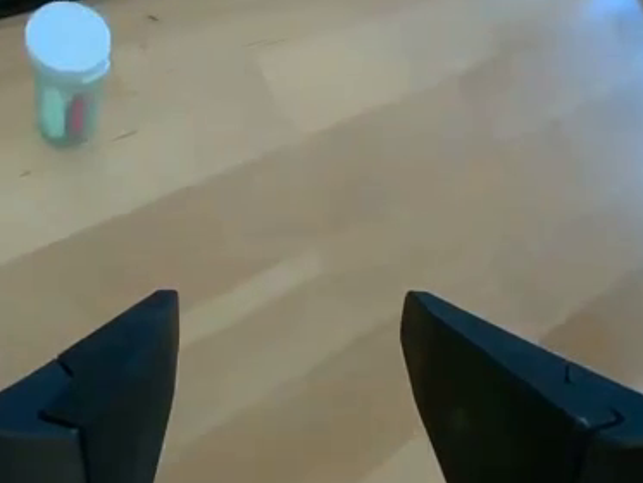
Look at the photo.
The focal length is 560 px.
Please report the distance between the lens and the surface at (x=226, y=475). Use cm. Around 21 cm.
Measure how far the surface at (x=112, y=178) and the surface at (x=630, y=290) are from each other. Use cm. Around 29 cm.
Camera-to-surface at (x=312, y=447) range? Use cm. Around 23 cm.
